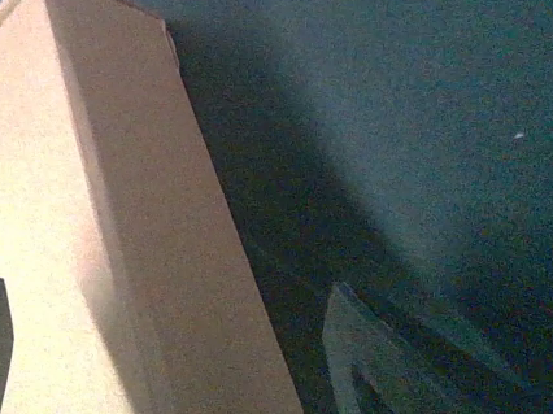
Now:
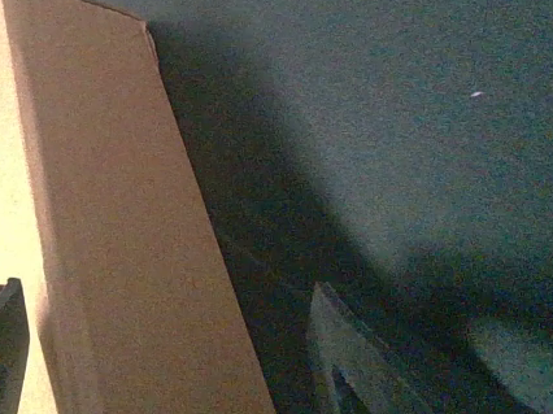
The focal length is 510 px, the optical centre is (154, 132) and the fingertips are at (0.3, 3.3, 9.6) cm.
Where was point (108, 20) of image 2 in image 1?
[134, 19]
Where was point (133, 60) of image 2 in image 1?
[157, 62]
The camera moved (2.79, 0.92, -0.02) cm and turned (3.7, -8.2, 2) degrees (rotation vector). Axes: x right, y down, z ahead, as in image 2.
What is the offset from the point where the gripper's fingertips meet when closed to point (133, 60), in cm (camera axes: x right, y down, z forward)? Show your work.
Same point in image 1: (157, 62)
Lens distortion: small
Without the rotation = (157, 62) rotated by (-3.7, 8.2, -2) degrees = (228, 93)
Parallax in x = 228 - 133 = 95 px
Pixels from centre = 228 - 154 = 74 px
Depth = (focal length * move right - pixels from centre * move ahead) / parallax = (510 * 2.79 - 74 * (-0.02)) / 95 = (1422.9 - (-1.48)) / 95 = 1424.38 / 95 = 15.0 cm
Right of the camera = (x - centre x) * depth / focal length = (133 - 154) * 15.0 / 510 = -0.6 cm
Down from the camera = (y - centre y) * depth / focal length = (60 - 132) * 15.0 / 510 = -2.1 cm
Offset = (right, down, depth) - fingertips = (-0.6, -2.1, 15.0) - (0.3, 3.3, 9.6) = (-0.9, -5.4, 5.4) cm
Would closing now pinch that exact spot? no
